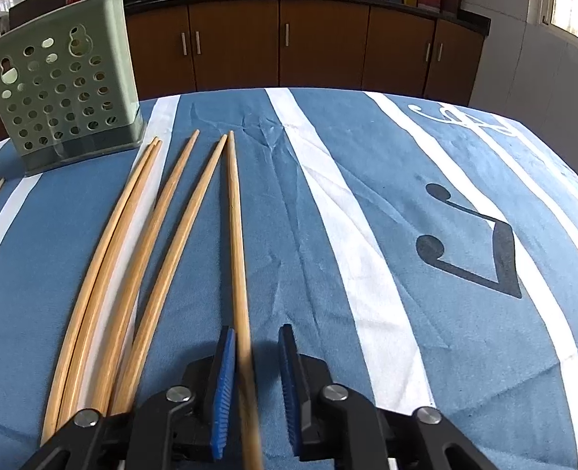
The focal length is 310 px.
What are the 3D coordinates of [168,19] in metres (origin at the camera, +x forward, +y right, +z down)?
(0.989, -0.472, -0.929)

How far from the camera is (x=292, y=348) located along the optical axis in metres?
0.10

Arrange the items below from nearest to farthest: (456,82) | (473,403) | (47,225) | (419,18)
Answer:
(473,403), (47,225), (419,18), (456,82)

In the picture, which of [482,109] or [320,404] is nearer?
[320,404]

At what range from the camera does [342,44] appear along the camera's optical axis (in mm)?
1234

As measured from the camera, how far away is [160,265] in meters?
0.16

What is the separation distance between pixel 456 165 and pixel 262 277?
228mm

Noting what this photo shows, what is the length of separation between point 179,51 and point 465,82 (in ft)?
5.08

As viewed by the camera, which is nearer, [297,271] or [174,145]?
[297,271]

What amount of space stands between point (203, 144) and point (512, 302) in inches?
10.34

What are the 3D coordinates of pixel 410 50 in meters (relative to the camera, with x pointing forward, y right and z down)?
(1.282, 0.644, -0.949)

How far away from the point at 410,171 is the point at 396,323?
149 mm

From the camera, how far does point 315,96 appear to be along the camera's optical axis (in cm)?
34.7

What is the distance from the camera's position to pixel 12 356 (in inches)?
4.06

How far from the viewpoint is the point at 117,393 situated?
102 mm

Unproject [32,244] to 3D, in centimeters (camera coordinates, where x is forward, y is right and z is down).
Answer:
(15.9, -17.8, 0.3)

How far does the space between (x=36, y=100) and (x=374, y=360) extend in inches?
12.15

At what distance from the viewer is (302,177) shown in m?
0.22

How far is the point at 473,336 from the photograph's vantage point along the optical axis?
136 mm

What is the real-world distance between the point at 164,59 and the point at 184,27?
175 mm

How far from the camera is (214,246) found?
0.17 metres

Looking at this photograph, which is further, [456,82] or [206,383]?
[456,82]

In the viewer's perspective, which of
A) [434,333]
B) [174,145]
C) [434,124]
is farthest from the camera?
[434,124]
